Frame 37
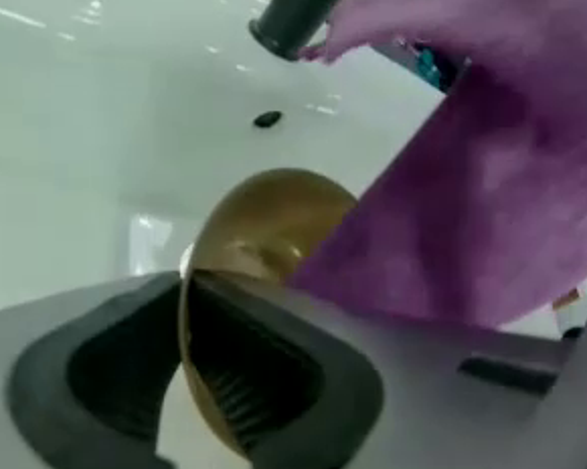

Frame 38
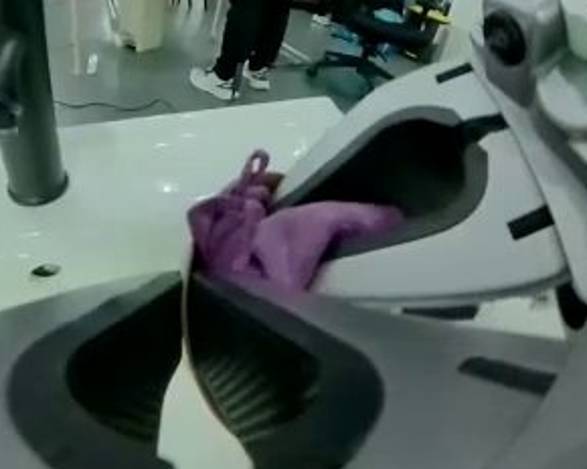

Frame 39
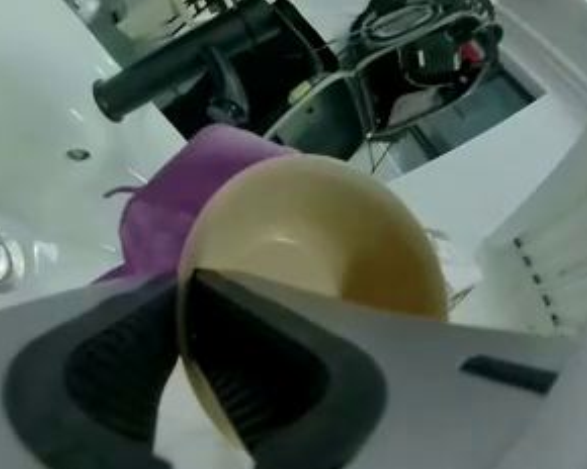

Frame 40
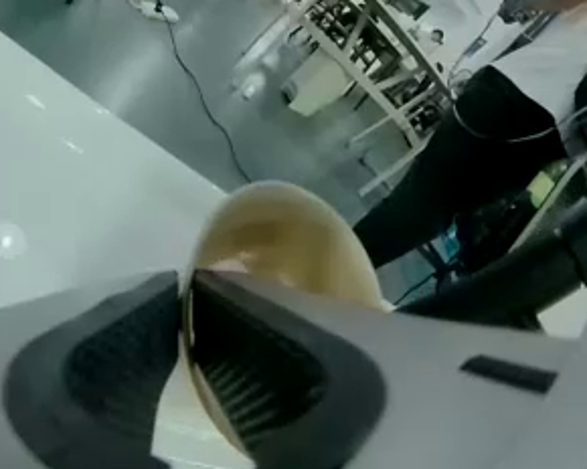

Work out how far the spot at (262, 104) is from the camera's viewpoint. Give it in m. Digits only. 1.423
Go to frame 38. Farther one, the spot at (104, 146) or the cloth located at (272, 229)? spot at (104, 146)
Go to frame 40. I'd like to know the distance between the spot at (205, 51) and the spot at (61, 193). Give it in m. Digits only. 1.438
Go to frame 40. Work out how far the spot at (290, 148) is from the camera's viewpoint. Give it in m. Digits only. 1.455
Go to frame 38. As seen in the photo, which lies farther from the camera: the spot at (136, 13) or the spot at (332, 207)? spot at (136, 13)
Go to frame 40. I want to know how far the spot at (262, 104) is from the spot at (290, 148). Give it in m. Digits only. 0.265
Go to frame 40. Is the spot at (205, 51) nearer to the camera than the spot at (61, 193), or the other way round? spot at (61, 193)
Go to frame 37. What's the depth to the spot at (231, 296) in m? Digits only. 0.098
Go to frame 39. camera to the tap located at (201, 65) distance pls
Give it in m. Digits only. 0.212
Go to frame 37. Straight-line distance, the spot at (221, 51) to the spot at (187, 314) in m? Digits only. 0.137
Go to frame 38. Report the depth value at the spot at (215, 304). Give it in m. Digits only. 0.100
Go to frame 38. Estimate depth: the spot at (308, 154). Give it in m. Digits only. 0.136
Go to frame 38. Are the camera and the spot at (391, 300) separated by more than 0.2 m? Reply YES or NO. NO
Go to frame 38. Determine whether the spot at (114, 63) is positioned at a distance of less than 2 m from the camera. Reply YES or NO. YES
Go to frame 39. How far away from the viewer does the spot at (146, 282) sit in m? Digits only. 0.096
